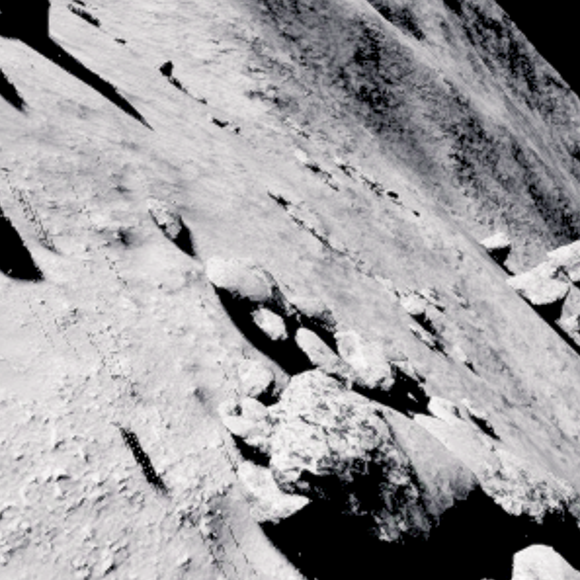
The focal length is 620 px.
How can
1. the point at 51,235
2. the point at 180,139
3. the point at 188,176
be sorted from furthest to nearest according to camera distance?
1. the point at 180,139
2. the point at 188,176
3. the point at 51,235

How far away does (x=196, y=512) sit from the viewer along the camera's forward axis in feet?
16.2

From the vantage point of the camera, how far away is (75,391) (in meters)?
5.15

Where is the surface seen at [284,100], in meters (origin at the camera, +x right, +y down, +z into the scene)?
(-0.66, -11.49, 39.01)

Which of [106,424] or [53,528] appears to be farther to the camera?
[106,424]

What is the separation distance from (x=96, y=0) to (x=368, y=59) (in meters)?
56.6

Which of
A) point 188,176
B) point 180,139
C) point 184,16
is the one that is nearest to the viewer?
point 188,176

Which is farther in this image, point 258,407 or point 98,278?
point 98,278

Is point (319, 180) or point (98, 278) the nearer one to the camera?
point (98, 278)

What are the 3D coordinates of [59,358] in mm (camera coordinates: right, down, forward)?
(-2101, 620, 5379)

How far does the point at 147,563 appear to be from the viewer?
4422mm

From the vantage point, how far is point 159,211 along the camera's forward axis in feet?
28.5

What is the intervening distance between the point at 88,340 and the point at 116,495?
1.75m

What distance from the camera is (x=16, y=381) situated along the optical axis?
15.9ft

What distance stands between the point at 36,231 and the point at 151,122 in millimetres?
8049

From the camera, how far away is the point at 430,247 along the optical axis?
31806 mm

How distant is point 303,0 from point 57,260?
72486 millimetres

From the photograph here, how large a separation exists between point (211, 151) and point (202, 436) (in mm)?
12156

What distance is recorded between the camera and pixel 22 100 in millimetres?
8882

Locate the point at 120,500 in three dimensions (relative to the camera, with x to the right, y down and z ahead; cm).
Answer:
(-131, 162, 459)

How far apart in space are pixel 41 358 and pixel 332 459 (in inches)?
104

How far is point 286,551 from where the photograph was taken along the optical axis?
17.1 feet

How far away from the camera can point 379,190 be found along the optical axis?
36944 mm
